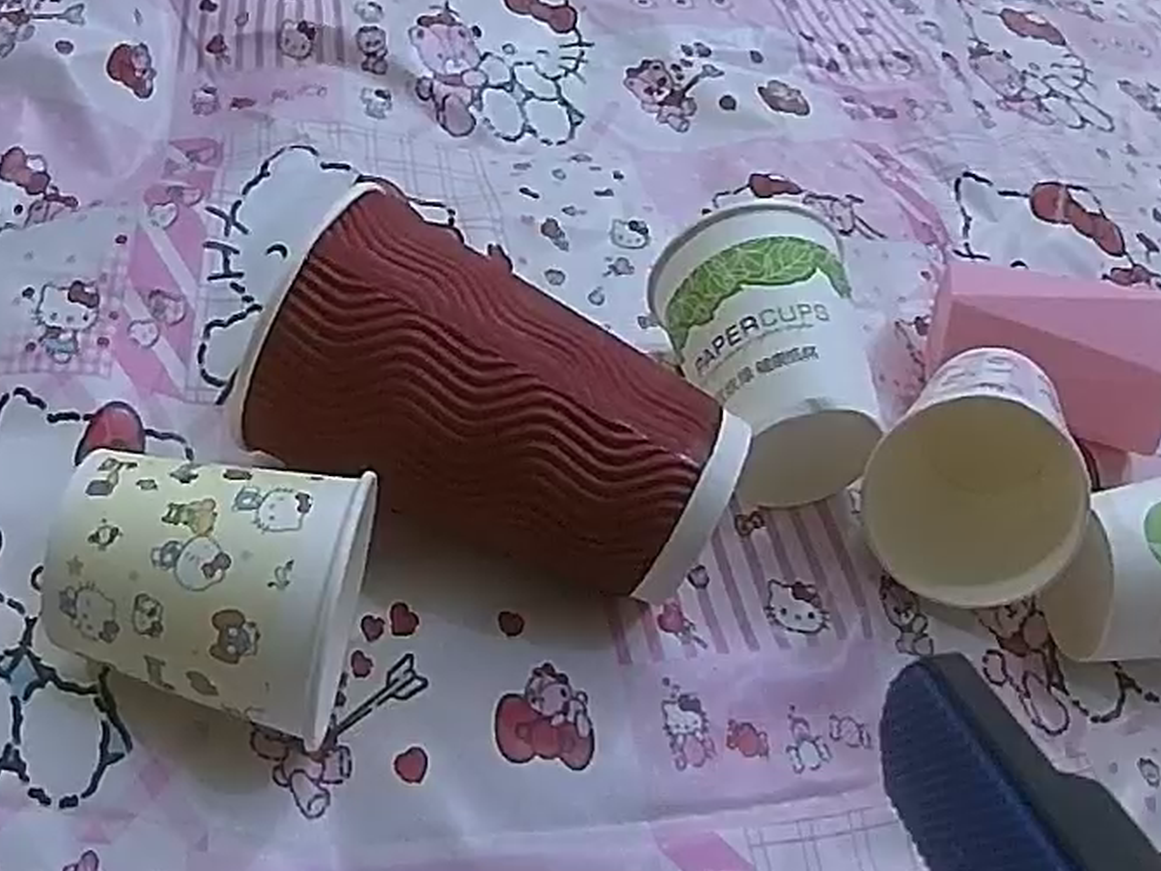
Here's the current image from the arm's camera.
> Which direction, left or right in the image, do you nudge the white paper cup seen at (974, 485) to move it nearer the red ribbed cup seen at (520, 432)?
left
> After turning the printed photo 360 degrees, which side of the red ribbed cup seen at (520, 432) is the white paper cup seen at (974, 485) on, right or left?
right
